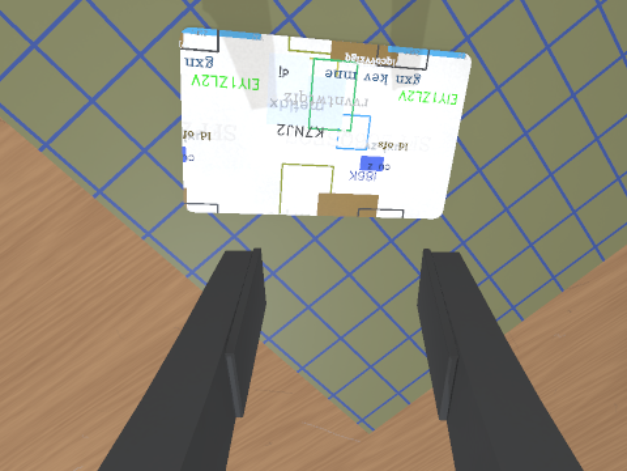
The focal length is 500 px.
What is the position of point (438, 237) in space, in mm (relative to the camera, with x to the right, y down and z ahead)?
(44, 1, 174)

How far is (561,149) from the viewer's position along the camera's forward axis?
16.7 centimetres

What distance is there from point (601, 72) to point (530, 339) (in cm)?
10.4

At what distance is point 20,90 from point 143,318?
0.079 m

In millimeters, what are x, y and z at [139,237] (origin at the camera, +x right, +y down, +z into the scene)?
(-55, 1, 160)

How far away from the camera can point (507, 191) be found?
171 millimetres

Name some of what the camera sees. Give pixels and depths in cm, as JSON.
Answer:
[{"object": "card", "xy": [316, 126], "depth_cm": 15.2}]

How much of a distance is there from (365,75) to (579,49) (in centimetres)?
6.9

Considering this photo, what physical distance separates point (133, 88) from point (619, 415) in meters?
0.243

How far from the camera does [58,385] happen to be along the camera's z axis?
0.585 feet

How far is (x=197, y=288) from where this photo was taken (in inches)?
6.70

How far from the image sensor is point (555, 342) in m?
0.201

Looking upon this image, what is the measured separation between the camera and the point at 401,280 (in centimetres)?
17.9

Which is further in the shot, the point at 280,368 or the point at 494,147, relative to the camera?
the point at 280,368

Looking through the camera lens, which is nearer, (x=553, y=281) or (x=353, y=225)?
(x=353, y=225)

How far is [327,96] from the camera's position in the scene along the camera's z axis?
149 mm

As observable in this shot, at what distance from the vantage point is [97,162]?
0.149 metres
